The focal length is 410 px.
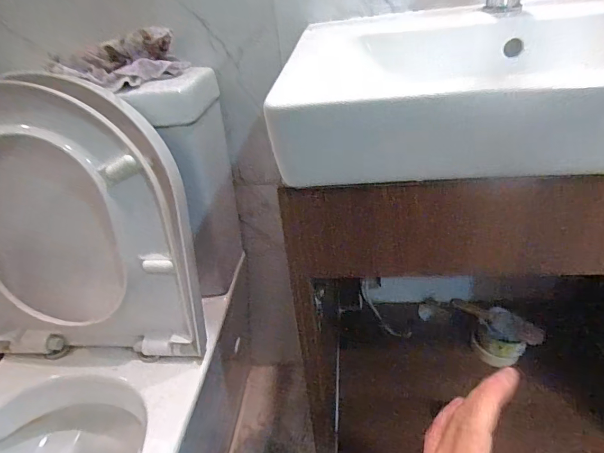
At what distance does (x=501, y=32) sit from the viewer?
0.518 meters

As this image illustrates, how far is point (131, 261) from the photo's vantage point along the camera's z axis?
57.2cm

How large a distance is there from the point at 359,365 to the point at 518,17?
683mm

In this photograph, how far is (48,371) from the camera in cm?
66.5

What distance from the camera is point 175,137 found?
1.986ft

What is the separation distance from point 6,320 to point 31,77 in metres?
0.379

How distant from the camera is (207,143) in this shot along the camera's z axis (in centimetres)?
66.1

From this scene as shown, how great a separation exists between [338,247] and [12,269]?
0.597m

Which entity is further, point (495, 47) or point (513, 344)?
point (513, 344)

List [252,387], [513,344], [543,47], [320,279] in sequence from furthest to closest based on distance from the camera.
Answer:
[252,387] → [320,279] → [513,344] → [543,47]

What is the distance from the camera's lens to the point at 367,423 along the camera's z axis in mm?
852

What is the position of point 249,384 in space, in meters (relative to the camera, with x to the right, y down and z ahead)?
(-0.133, 0.404, 1.045)

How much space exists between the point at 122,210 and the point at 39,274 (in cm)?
30.2

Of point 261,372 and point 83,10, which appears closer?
point 83,10

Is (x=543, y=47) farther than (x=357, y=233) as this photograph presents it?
No

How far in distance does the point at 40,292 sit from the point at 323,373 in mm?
562

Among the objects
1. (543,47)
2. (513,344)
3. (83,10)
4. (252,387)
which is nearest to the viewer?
(543,47)

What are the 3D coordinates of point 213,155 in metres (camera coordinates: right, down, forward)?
(-0.148, -0.119, 0.691)

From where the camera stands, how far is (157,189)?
54.1cm

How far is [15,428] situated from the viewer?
62.2 cm

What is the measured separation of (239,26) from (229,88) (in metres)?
0.102

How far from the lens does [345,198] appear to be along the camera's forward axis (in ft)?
2.900

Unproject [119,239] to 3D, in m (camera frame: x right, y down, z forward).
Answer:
(-0.251, 0.018, 0.562)
